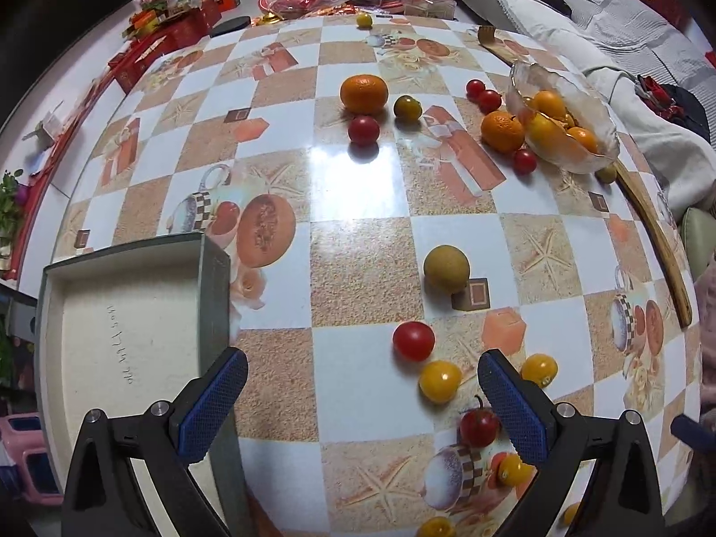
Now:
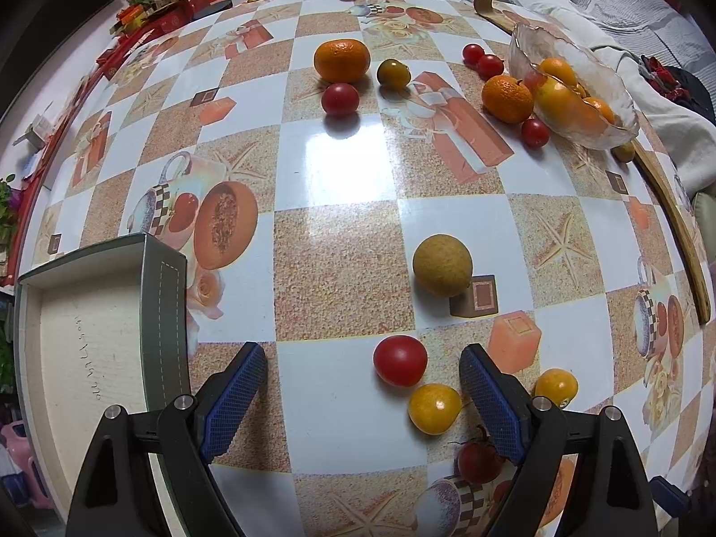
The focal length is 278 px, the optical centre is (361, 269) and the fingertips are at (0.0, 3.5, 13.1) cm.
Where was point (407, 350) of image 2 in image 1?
[419, 333]
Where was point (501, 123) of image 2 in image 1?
[497, 152]
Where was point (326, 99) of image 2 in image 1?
[352, 129]
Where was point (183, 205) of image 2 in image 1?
[225, 212]
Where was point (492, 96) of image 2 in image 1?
[489, 130]
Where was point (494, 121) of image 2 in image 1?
[490, 150]
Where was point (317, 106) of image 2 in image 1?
[343, 133]
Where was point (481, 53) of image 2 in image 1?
[482, 88]
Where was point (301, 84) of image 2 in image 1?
[328, 112]
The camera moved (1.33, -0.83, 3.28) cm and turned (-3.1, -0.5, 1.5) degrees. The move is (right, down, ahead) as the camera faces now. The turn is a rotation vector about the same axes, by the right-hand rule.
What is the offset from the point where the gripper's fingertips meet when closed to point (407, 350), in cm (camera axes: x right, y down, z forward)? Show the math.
Same point in image 1: (419, 333)
Lens distortion: small
Without the rotation = (419, 333) rotated by (3.1, 0.5, -1.5) degrees = (422, 316)
Disparity in y = 316 - 350 = -34 px
Pixels from centre = 316 - 269 = 47 px
Depth = (focal length * move down - pixels from centre * move ahead) / disparity = (278 * (-0.83) - 47 * 3.28) / (-34) = (-230.74 - 154.16) / (-34) = -384.9 / (-34) = 11.3 cm
Right of the camera: about 2.0 cm
Down from the camera: about 3.4 cm
From the fingertips = (right, down, depth) - fingertips = (2.0, 3.4, 11.3) - (0.0, 3.5, 13.1) = (2.0, -0.1, -1.8) cm
Between the fingers? yes
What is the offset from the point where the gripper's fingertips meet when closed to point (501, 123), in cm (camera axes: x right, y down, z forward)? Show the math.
Same point in image 1: (497, 152)
Lens distortion: too large to triangulate
Estimated depth: about 15.4 cm
Right of the camera: about 9.7 cm
Down from the camera: about -10.1 cm
From the fingertips = (right, down, depth) - fingertips = (9.7, -10.1, 15.4) - (0.0, 3.5, 13.1) = (9.7, -13.6, 2.3) cm
Between the fingers? no
